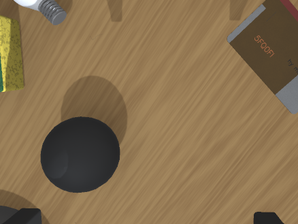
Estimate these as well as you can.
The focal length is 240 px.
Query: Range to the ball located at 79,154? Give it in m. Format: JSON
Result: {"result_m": 0.16}
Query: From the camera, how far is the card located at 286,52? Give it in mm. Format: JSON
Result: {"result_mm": 186}
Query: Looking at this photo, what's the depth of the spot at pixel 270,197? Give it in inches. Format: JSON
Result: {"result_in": 8}
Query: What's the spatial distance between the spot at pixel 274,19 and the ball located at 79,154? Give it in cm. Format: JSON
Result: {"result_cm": 18}
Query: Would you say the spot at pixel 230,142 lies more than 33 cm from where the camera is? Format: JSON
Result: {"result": false}
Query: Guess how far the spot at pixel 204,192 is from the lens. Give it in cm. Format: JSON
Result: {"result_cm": 21}
